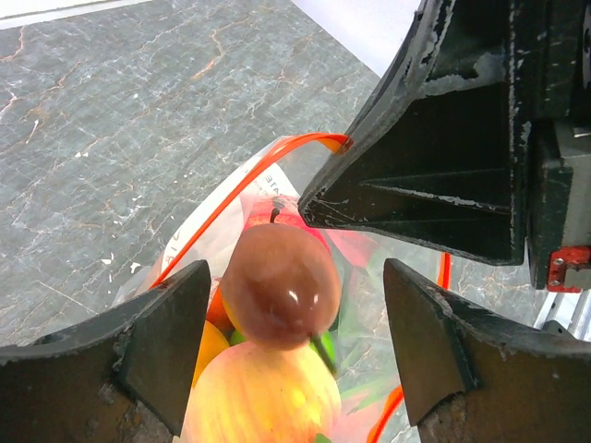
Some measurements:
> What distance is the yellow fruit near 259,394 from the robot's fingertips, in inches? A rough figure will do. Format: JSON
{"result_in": 3}
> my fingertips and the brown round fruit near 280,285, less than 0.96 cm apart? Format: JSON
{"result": false}
